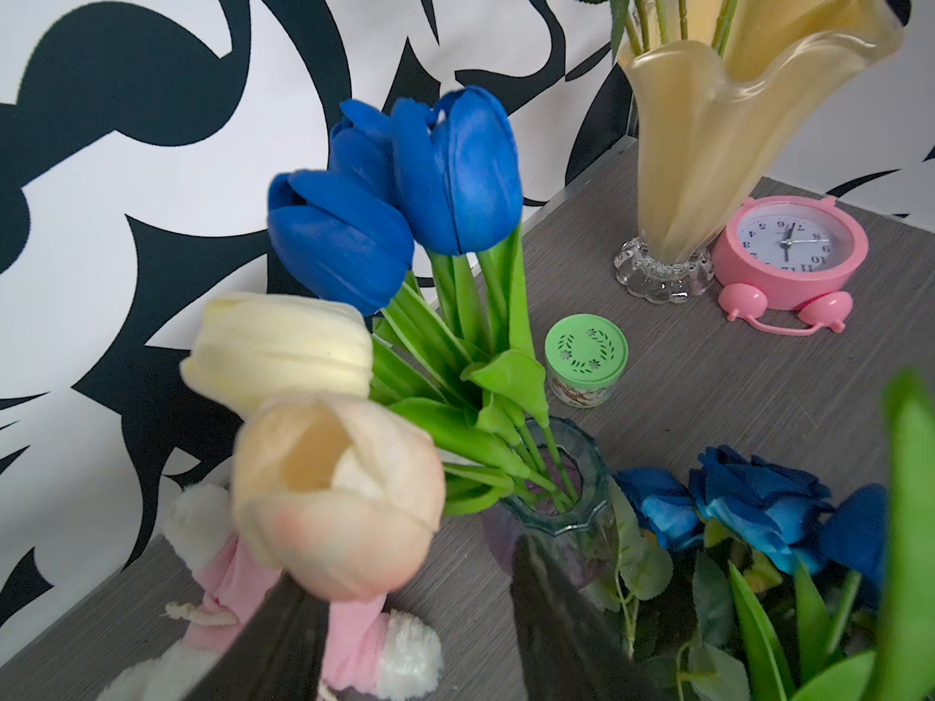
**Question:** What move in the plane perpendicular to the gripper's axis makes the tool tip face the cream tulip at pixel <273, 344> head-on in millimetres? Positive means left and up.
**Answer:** [31, 48]

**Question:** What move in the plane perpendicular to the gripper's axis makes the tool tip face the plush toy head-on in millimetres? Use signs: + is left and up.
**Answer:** [22, -210]

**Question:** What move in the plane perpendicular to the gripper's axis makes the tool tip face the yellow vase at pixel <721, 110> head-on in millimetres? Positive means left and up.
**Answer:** [-191, 96]

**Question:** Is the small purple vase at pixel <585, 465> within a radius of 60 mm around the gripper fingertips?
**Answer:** No.

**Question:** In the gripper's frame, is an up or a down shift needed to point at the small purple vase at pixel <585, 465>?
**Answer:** down

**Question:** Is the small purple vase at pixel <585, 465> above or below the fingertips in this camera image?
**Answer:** Above.

